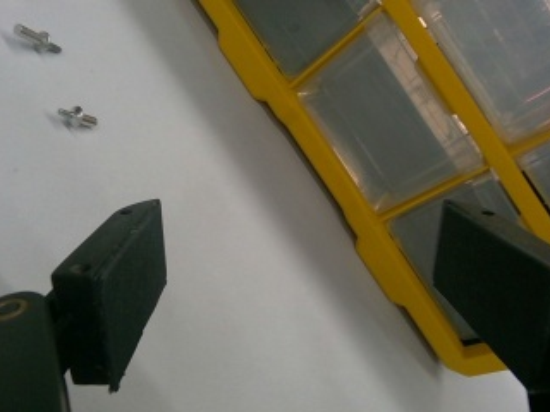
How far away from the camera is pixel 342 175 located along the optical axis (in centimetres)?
28.1

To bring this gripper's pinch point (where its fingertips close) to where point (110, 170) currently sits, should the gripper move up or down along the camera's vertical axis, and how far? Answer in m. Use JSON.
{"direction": "up", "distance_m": 0.024}

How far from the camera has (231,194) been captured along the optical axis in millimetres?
215

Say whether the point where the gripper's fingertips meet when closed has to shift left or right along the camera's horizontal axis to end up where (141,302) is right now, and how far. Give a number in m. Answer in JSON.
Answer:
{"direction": "left", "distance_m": 0.035}

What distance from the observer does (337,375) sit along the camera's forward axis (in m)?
0.21

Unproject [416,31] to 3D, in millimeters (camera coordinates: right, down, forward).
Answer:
(87, -107, 230)

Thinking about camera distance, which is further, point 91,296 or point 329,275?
point 329,275

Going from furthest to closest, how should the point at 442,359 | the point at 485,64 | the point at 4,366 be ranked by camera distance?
the point at 442,359 → the point at 485,64 → the point at 4,366

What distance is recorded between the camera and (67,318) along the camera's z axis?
0.07m

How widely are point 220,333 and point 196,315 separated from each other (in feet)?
0.05

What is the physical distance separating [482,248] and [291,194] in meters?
0.18

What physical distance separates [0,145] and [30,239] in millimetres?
39

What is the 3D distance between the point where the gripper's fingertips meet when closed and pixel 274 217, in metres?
0.12

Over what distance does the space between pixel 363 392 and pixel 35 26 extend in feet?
0.84

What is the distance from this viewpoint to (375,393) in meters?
0.23

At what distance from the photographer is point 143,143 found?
184 millimetres

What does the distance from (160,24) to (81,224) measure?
0.530ft

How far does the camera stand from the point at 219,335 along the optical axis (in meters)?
0.16

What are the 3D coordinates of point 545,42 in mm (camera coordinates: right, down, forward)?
(152, -93, 214)

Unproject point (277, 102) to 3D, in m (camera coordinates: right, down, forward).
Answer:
(0.002, -0.078, 0.279)

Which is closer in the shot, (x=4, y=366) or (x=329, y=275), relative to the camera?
(x=4, y=366)

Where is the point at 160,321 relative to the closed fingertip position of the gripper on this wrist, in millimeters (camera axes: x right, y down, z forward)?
(-51, 38, 34)

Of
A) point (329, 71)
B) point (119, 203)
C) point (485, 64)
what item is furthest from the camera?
point (329, 71)

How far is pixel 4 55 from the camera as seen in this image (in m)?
0.15

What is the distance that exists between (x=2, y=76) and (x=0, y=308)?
126 mm

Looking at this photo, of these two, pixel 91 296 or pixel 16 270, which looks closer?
pixel 91 296

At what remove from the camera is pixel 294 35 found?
272mm
